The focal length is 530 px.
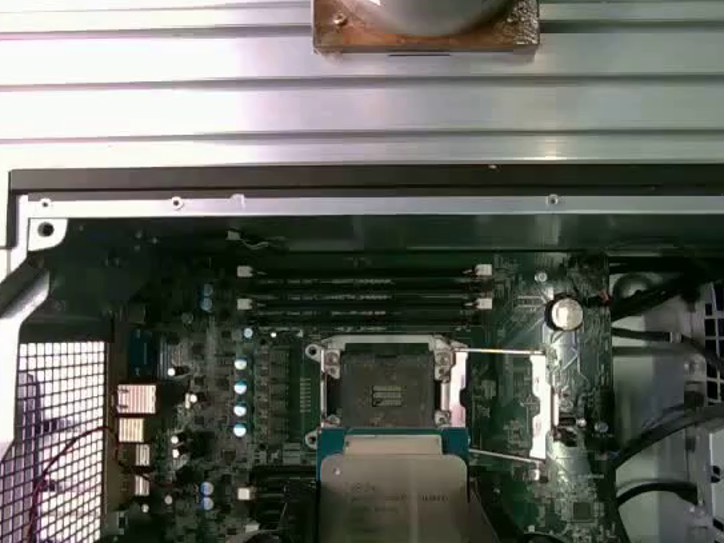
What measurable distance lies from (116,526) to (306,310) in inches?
6.61

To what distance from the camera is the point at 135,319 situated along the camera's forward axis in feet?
1.037

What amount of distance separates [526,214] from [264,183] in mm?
96

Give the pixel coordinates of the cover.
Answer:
[536,415]

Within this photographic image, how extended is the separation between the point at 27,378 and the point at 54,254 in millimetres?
67

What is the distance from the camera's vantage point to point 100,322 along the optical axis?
0.976 ft

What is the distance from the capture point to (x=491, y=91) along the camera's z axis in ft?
1.207

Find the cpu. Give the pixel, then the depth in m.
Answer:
(390, 523), 0.147 m

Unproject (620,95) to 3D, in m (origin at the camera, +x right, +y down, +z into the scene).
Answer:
(0.177, -0.121, 0.366)

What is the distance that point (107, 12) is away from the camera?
0.378m

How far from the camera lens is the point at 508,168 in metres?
0.194

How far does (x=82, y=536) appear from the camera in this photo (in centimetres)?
27.1

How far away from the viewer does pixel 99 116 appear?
36.9cm

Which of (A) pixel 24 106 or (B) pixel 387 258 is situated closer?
(B) pixel 387 258

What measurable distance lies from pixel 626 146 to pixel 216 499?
0.356 meters

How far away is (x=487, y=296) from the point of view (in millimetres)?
322

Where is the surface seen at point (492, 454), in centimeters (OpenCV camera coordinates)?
(8.2, 11.4, 32.5)

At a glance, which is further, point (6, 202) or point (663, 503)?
point (663, 503)

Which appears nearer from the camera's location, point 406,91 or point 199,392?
point 199,392
